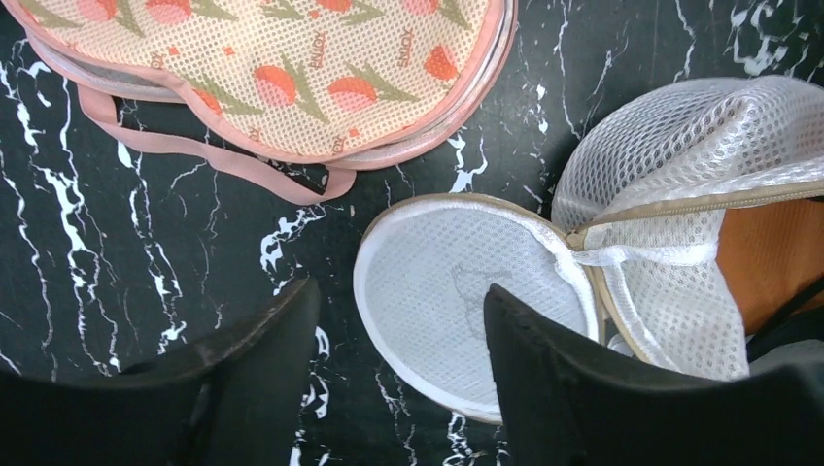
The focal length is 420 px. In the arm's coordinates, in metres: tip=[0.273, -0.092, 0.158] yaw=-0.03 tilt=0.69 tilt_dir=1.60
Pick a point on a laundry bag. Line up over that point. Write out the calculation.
Laundry bag: pixel (676, 249)
Going straight down, the gripper lands at: (414, 225)
Offset right in the picture ≈ 0.119 m
Offset up in the picture ≈ 0.007 m (measured parallel to the ground, though from here the point appears below the landing spot)
Picture right, in the arm's axes = (cos(yaw), sin(yaw)) = (cos(-0.03), sin(-0.03)) = (1.000, -0.030)
Picture up, in the arm's axes = (-sin(yaw), cos(yaw)) = (0.030, 1.000)
Move = offset right × picture right + offset up × picture up = 0.119 × (1.000, -0.030) + 0.007 × (0.030, 1.000) = (0.119, 0.003) m
Target = tip + move = (0.273, -0.092) + (0.119, 0.003) = (0.392, -0.089) m
Length of the move = √(0.119² + 0.003²) = 0.119 m
Lined up before the move (within 0.02 m)? 0.119 ≥ 0.02, so no
